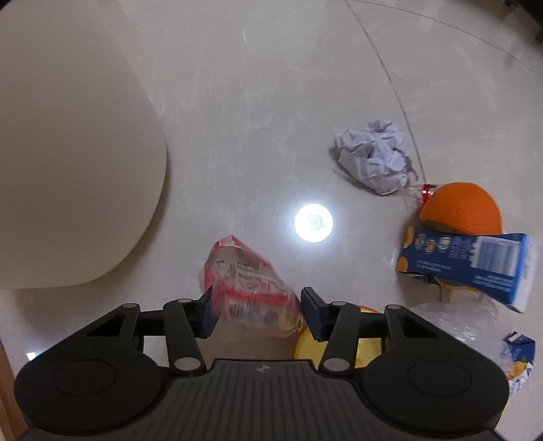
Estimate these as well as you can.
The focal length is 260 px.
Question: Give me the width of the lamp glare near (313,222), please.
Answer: 1.3 in

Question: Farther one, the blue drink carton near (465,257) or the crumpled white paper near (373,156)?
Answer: The crumpled white paper

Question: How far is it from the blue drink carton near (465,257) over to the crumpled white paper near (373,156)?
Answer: 4.1 in

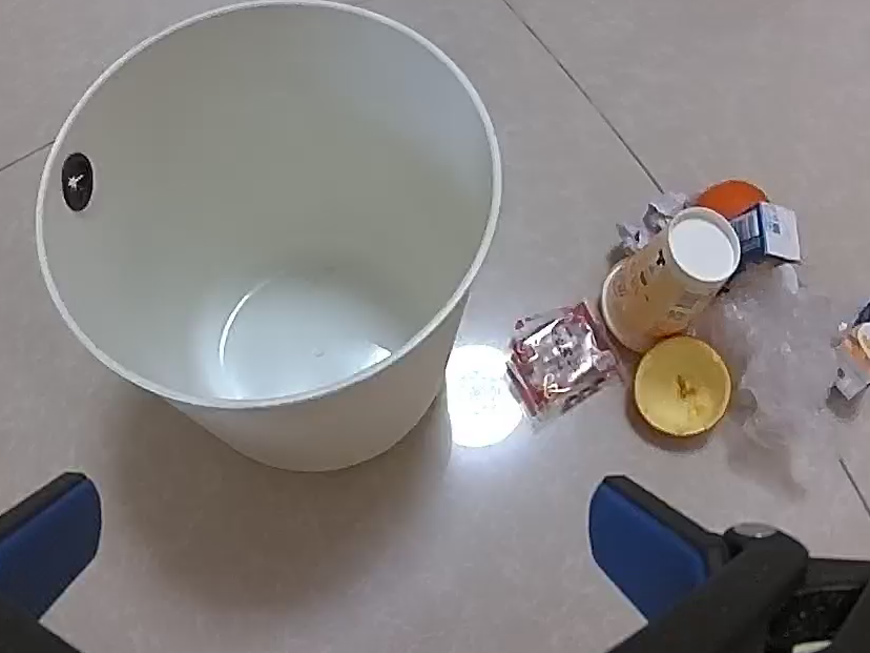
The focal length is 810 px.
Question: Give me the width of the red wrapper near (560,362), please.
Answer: 3.4 in

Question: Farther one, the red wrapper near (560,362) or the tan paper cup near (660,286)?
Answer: The red wrapper

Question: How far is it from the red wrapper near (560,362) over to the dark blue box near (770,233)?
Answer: 7.3 in

